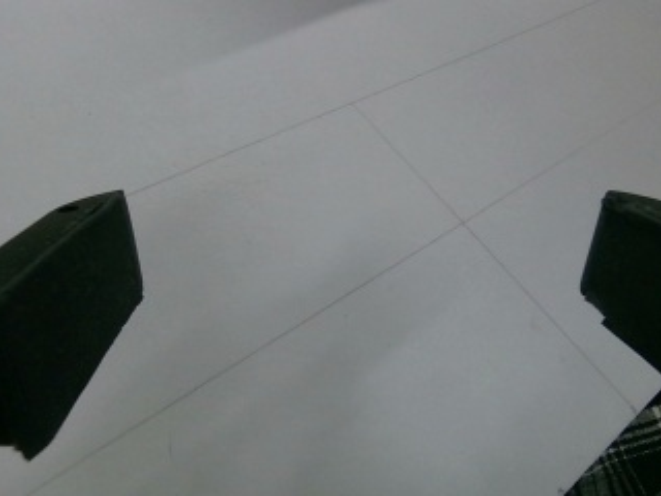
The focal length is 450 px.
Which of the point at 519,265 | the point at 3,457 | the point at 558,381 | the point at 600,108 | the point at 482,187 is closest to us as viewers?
the point at 3,457

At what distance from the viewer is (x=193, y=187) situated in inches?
8.24

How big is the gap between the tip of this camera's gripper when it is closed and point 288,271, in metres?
0.091

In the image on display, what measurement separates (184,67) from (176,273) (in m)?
0.128

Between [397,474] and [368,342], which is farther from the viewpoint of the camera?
[368,342]

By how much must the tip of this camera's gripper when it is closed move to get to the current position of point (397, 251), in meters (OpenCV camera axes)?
(0.026, 0.006, 0.099)

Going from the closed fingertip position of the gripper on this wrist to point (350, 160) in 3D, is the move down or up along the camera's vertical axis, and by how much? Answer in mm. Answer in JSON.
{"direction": "up", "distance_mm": 40}

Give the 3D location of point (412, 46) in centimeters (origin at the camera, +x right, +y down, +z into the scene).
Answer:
(5.2, -12.8, 28.3)

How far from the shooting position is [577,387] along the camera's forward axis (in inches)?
7.27

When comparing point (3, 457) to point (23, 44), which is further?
point (23, 44)

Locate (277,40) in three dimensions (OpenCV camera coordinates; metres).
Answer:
(-0.032, -0.125, 0.270)

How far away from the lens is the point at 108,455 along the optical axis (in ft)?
0.493

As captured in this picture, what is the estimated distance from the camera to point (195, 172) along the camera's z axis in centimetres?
21.3

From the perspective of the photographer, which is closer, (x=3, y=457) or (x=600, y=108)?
(x=3, y=457)

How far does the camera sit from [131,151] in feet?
0.703

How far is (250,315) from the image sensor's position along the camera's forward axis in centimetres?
18.2

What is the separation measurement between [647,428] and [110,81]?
31.1 cm

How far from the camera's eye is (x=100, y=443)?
0.152 meters

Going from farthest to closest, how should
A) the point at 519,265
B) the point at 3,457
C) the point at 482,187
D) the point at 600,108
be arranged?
the point at 600,108 > the point at 482,187 > the point at 519,265 > the point at 3,457

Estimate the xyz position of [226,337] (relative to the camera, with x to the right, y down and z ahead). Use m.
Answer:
(-0.041, 0.035, 0.176)

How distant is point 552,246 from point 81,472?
8.57 inches

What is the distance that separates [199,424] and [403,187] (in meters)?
0.142

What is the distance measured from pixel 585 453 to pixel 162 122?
23.9 centimetres

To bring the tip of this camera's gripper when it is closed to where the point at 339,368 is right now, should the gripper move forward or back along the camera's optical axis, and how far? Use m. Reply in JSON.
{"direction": "forward", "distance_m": 0.068}

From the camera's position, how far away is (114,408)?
0.517 feet

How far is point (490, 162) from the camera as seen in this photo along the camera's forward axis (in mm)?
242

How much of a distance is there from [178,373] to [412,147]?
0.524 feet
